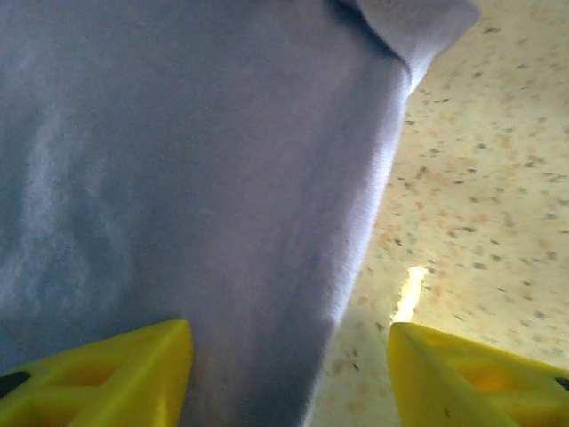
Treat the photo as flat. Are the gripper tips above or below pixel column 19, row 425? Above.
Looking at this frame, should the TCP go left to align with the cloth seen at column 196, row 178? Yes.
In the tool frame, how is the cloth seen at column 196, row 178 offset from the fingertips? Left: 2.9 cm / up: 3.4 cm / forward: 3.1 cm.
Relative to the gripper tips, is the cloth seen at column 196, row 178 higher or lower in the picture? Higher.
